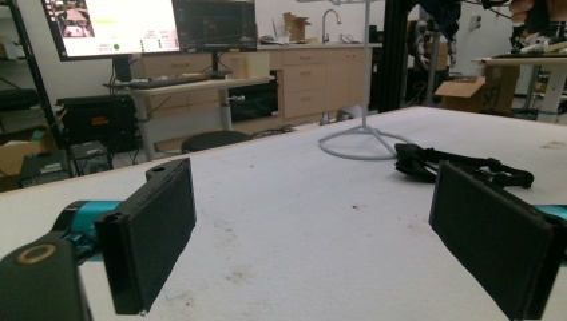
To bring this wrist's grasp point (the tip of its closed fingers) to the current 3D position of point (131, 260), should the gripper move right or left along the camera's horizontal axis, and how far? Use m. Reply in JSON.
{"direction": "left", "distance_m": 0.042}

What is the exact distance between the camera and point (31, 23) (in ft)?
7.41

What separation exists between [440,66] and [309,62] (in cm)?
174.5

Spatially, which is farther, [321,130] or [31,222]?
[321,130]

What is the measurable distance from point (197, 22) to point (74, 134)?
1.42 m

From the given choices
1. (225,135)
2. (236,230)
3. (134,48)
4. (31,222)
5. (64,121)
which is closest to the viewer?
(236,230)

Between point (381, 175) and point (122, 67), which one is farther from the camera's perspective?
point (122, 67)

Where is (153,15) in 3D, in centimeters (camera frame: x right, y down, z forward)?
(-69.6, -77.4, 153.7)

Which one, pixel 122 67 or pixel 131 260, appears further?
pixel 122 67

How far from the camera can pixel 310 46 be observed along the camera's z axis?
292.4cm

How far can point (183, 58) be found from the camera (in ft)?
7.76

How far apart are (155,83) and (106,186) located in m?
1.21

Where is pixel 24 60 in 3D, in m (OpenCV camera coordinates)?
(-2.063, -0.794, 2.298)

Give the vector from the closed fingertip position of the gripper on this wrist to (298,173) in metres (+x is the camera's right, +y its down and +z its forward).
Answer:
(0.008, 0.008, 0.234)

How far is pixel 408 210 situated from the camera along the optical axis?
25.8cm

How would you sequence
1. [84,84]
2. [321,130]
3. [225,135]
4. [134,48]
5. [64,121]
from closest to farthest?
[321,130]
[225,135]
[134,48]
[64,121]
[84,84]

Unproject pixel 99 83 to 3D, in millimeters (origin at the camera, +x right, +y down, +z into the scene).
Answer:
(-1656, -692, 2592)

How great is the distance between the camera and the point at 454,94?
6.657 feet

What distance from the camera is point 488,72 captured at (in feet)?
6.81

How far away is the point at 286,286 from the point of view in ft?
0.59

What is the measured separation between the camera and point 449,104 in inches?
82.69

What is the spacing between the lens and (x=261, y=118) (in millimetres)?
2962

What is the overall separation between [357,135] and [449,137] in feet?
0.47

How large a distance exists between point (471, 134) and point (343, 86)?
2.98 m

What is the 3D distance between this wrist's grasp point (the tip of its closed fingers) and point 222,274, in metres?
0.12

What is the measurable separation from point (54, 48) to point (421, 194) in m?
3.06

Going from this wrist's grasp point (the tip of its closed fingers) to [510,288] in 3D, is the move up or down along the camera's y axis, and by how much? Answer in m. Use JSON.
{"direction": "down", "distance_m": 0.020}
